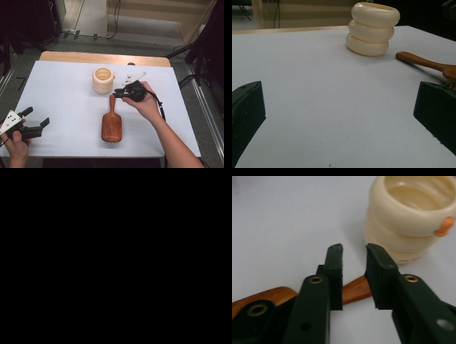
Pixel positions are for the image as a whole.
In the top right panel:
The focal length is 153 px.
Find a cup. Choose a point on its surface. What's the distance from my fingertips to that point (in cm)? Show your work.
Where the fingertips would meet: at (336, 86), depth ≈ 11.2 cm
Cup: at (372, 29), depth ≈ 31.2 cm
Ahead = object depth − fingertip depth = 31.2 − 11.2 = 20.0 cm
Right of the fingertips ≈ 9.1 cm
Down from the fingertips ≈ -11.4 cm
Distance = √(ahead² + right² + down²) = √(20.0² + 9.1² + (-11.4)²) = 24.8 cm
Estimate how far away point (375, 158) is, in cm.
14.9
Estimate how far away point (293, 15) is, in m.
1.532
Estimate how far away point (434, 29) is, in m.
1.090
